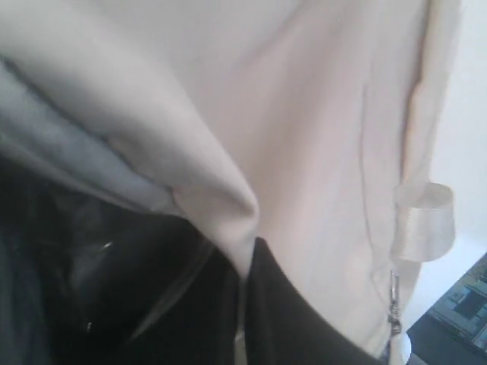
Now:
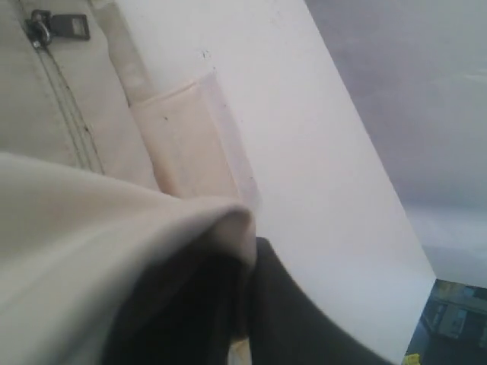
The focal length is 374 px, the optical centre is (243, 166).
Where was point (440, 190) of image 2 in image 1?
out of view
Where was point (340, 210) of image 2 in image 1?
[481, 153]
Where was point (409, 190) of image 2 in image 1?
out of view
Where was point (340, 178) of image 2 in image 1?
out of view
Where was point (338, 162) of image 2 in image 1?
out of view
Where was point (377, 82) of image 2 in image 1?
out of view
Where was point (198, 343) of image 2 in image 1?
on the gripper
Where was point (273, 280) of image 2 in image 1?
on the gripper
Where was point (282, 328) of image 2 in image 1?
on the gripper
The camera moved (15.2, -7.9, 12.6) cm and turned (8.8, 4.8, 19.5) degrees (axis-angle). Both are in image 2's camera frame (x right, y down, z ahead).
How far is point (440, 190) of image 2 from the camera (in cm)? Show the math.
Match in image 1: out of view, so can't triangulate
Depth ≈ 51.6 cm
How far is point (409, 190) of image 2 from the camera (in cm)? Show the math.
Match in image 1: out of view, so can't triangulate
Depth ≈ 55.2 cm
